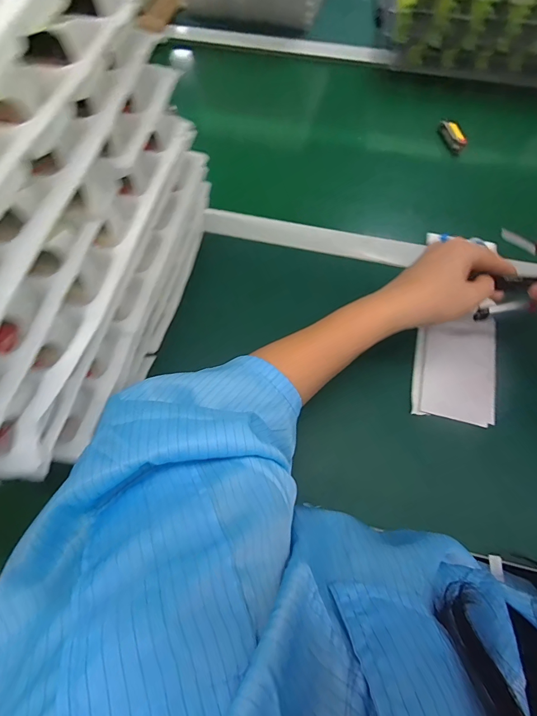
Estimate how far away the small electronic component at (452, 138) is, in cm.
54.1
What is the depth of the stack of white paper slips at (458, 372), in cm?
37.7
